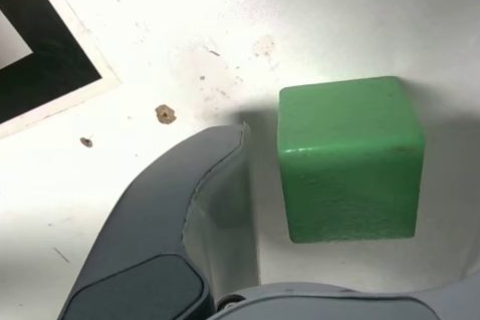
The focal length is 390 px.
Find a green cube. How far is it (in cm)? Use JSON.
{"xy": [350, 134], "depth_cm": 10.8}
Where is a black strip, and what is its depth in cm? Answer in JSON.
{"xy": [58, 68], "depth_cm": 14.5}
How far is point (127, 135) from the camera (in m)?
0.161
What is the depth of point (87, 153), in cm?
16.9
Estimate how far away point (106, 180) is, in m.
0.177
